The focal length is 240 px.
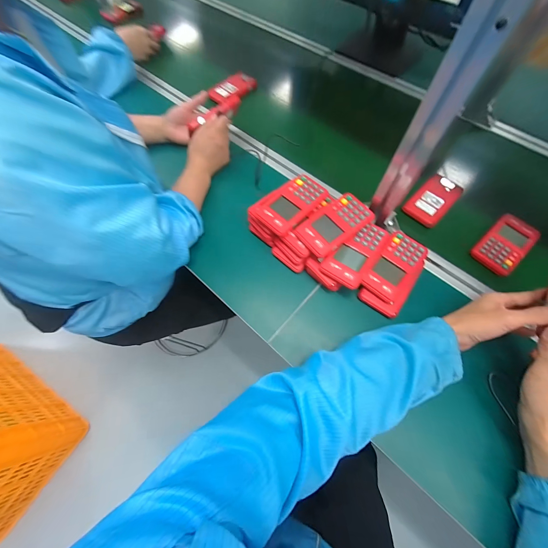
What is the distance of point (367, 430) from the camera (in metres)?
0.310

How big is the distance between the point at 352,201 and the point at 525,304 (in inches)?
11.56

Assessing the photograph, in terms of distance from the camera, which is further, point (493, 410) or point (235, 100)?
point (235, 100)

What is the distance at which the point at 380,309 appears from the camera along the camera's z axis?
0.412m

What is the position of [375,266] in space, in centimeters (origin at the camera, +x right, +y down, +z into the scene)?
(17.3, -1.2, 41.5)

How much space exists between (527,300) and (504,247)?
0.460 ft

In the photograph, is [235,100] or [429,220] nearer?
[429,220]

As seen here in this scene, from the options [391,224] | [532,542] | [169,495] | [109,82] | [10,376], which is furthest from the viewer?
[10,376]

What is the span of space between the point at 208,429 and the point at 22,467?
0.976 meters

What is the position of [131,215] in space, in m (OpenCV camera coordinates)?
(-0.191, -0.078, 0.328)

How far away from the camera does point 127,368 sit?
1111mm

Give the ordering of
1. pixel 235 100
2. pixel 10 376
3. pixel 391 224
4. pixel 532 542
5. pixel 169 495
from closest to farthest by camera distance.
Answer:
pixel 169 495
pixel 532 542
pixel 391 224
pixel 235 100
pixel 10 376

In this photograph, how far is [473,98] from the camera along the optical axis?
55.9 centimetres

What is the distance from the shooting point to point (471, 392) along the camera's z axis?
0.363m

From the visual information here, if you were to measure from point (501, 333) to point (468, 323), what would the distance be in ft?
0.114

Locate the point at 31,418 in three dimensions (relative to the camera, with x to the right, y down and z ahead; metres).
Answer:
(-0.817, 0.489, 0.824)

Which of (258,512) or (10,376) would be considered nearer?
(258,512)

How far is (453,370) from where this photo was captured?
34.3 cm

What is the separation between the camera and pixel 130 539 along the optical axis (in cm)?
15.0

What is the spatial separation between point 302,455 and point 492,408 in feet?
0.960

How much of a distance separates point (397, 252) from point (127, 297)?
1.751 feet

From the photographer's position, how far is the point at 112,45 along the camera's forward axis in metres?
0.608

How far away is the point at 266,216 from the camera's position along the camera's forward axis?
0.429 meters
